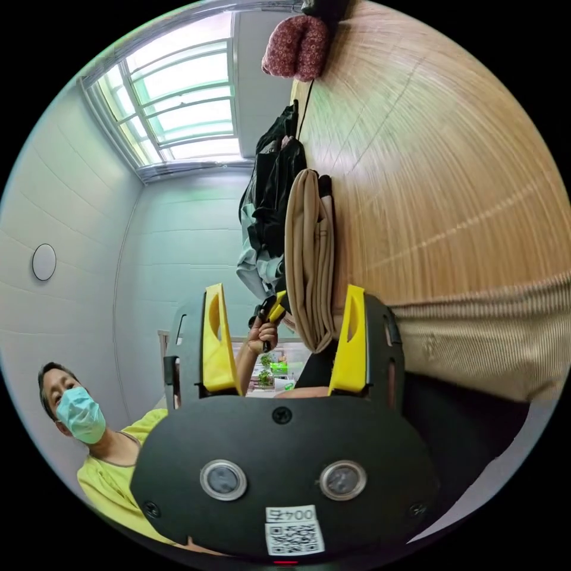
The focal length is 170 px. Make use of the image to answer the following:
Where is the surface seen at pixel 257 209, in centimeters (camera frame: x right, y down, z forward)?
(-12.7, -35.6, 68.8)

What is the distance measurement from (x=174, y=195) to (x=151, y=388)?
3.194 metres

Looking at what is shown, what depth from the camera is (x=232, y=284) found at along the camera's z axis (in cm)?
212.0

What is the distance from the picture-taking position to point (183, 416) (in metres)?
0.041

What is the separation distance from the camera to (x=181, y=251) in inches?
82.09

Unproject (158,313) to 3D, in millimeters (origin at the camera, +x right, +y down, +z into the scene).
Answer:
(-1859, 357, 1989)

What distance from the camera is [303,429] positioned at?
4.0cm

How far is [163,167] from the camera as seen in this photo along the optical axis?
5.999 ft

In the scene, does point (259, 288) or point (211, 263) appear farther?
point (211, 263)

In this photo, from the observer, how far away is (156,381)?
1.900m

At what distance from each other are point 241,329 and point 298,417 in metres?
2.178

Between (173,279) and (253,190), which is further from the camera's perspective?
(173,279)

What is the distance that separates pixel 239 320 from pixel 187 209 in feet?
6.153

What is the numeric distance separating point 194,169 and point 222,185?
0.612 meters

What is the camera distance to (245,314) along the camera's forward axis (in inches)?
82.40

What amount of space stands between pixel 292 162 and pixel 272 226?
27.3cm

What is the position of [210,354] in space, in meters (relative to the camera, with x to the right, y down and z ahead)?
(-0.035, 0.030, 0.069)

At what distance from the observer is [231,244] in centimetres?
216.3

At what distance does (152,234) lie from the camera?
2.040 metres

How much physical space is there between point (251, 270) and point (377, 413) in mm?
855

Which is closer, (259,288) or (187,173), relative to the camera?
(259,288)
